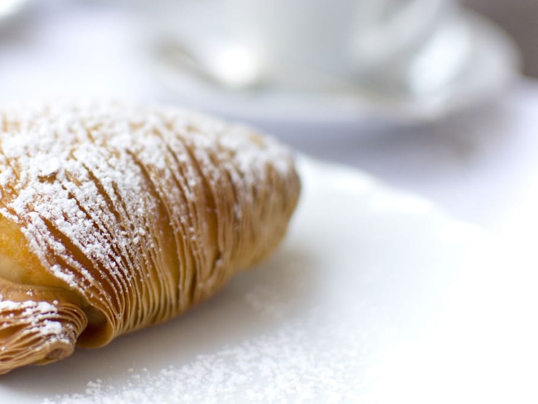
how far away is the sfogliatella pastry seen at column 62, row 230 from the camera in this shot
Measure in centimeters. 26.9 centimeters.
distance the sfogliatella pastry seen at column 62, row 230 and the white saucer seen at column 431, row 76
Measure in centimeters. 23.8 centimeters.
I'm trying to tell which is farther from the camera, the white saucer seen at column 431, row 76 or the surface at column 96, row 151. The white saucer seen at column 431, row 76.
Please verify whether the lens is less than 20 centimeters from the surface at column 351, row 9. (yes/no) No.
